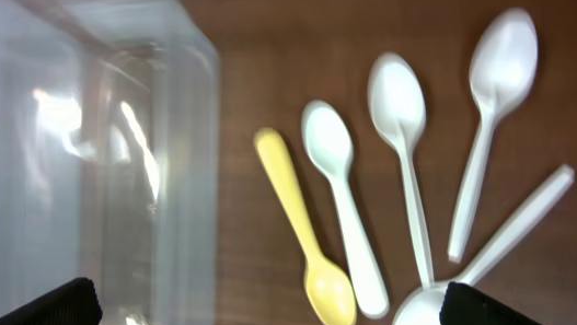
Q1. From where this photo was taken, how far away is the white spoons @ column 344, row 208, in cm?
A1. 26.7 centimeters

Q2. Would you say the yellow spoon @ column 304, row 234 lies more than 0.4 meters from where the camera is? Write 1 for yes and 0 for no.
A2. 0

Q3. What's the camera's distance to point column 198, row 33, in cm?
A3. 29.8 centimeters

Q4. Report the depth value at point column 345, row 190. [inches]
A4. 10.5 inches

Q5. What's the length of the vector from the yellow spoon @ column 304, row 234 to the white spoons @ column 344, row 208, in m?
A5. 0.035 meters

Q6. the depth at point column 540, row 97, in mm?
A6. 252 millimeters

